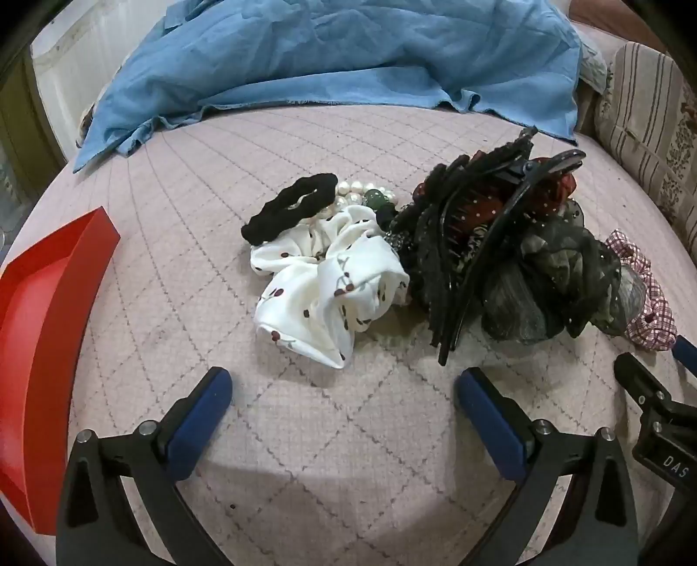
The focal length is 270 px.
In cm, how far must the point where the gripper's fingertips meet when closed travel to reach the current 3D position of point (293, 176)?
14.2

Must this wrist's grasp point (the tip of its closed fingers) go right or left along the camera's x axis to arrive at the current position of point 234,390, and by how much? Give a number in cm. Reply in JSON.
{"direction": "left", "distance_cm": 4.8}

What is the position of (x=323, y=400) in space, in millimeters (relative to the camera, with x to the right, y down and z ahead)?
(-9, 43, 101)

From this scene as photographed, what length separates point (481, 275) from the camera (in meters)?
0.094

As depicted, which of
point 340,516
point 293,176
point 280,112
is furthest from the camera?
point 280,112

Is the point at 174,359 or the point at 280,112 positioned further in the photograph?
the point at 280,112

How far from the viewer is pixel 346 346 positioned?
91mm

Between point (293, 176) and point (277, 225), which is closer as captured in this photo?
point (277, 225)

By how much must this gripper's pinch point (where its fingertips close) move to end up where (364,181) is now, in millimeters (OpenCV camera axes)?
(13, -115, 52)

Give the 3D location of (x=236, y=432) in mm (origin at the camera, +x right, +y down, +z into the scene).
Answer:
(-45, 57, 92)

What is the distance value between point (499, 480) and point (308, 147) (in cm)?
27.0

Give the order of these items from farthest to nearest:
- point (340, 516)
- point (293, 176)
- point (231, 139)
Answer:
point (231, 139)
point (293, 176)
point (340, 516)

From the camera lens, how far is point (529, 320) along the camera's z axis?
0.282ft

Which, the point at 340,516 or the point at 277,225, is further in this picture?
the point at 277,225

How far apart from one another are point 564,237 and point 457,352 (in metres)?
0.068

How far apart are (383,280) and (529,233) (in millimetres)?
59

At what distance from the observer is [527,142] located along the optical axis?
74mm

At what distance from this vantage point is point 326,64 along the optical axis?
11.45 inches

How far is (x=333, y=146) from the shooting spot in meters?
0.216

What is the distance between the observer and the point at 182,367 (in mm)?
107

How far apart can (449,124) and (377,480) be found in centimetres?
34.0

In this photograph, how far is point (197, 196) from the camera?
183mm

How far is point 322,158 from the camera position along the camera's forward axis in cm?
20.3

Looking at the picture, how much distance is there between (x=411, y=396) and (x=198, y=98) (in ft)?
1.672

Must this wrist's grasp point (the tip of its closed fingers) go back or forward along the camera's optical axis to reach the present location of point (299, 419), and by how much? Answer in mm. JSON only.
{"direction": "back", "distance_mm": 34}

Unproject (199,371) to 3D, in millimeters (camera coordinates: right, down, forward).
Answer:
(-68, 37, 106)

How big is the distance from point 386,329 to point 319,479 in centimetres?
7.0
